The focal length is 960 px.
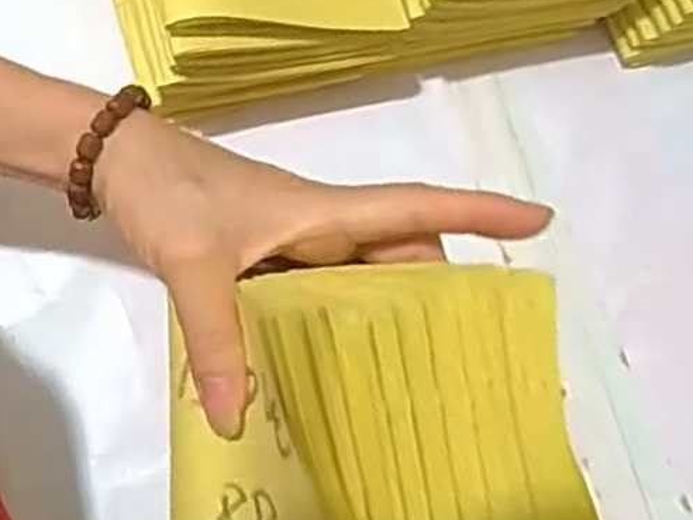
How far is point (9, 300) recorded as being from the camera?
1.518 feet

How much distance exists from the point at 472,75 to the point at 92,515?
0.299m

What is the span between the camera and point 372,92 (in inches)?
20.44

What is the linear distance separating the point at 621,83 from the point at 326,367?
345 millimetres

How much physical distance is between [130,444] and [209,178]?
203 mm

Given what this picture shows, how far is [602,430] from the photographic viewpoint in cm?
50.8

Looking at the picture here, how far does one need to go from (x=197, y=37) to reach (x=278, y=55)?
0.045m

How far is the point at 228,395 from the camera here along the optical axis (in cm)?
31.1

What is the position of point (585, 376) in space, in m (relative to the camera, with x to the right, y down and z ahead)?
(0.112, 0.055, 0.510)

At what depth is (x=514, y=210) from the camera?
0.322 metres

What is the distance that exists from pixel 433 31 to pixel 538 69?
9.0 cm

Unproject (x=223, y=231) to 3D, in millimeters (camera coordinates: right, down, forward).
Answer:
(-40, -9, 309)

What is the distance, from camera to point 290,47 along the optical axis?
0.429 meters

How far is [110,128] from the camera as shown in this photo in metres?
0.322

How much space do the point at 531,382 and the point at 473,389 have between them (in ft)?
0.076

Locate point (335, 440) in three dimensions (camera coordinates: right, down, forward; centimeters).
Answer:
(-0.4, 4.6, 25.6)

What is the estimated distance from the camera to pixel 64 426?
0.468m

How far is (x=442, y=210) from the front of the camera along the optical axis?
1.049 feet
